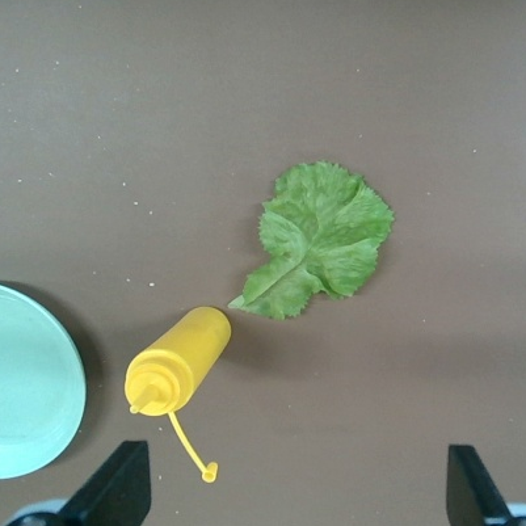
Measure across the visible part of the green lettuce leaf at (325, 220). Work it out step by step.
True size ≈ 14.2 cm
Opposite edges: (293, 315), (343, 168)
Size in pixels = √((343 - 293)² + (315 - 168)²) = 155 px
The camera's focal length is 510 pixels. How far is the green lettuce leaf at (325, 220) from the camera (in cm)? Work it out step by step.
Depth = focal length × true size / size in pixels = 510 × 14.2 / 155 = 46.7 cm
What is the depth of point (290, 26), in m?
0.439
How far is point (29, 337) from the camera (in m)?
0.487
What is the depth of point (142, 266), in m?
0.479
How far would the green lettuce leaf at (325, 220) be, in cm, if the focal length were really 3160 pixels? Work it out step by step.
Depth = focal length × true size / size in pixels = 3160 × 14.2 / 155 = 289.5 cm
